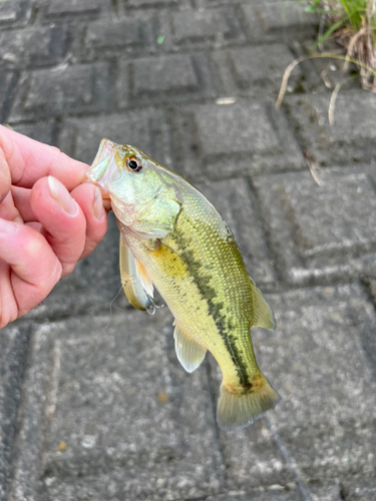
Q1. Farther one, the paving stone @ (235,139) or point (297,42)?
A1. Point (297,42).

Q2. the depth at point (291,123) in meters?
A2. 0.945 m.

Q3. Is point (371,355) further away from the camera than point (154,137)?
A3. No.

